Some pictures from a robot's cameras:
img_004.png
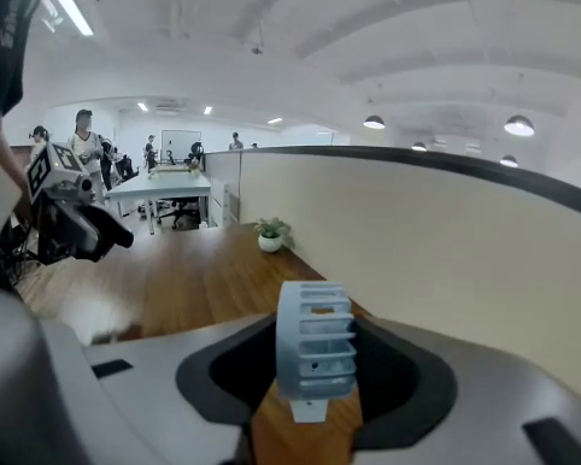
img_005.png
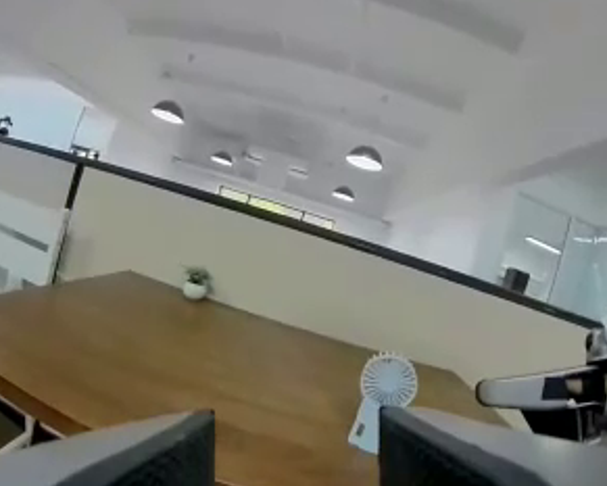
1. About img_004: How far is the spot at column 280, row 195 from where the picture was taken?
About 0.53 metres.
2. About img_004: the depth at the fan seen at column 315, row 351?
About 0.08 metres.
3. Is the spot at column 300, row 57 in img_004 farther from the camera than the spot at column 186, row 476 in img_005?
Yes.
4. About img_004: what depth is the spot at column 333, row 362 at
About 0.08 metres.
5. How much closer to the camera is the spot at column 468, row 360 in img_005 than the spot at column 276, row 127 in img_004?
3.84 metres.
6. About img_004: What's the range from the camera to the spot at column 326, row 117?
About 4.08 metres.
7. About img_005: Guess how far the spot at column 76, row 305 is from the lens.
About 0.50 metres.
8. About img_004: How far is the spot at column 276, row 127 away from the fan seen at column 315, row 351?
About 5.50 metres.
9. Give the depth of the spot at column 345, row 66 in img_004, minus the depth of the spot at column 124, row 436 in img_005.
2.95 metres.
